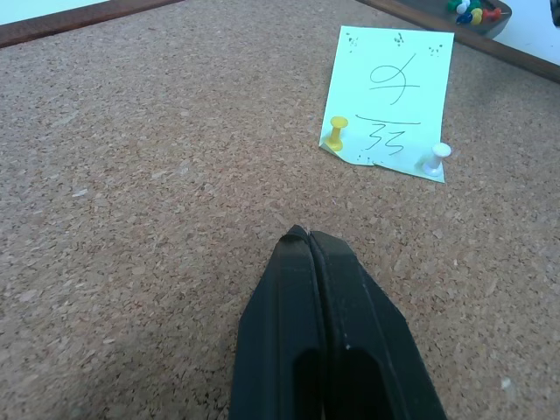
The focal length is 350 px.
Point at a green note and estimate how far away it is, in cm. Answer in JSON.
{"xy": [389, 72], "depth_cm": 15.2}
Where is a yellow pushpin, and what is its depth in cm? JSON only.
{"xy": [339, 122], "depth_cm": 13.0}
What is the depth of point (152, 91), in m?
0.150
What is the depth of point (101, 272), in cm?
9.5
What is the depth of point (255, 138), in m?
0.137
